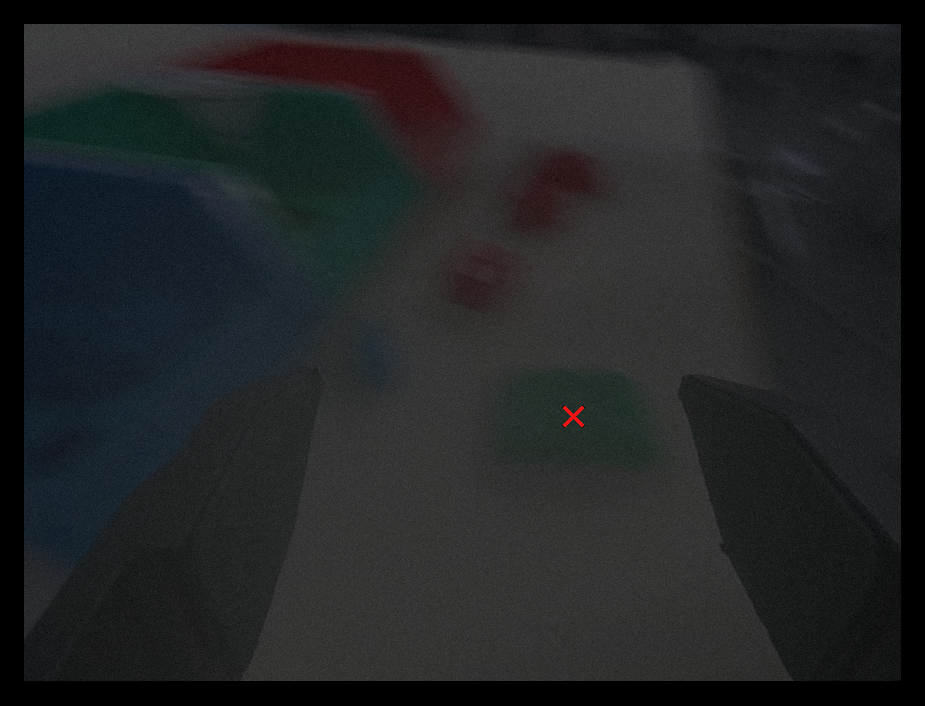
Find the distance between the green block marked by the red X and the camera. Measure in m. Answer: 0.190
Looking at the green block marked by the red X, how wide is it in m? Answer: 0.037
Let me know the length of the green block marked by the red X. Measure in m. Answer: 0.061
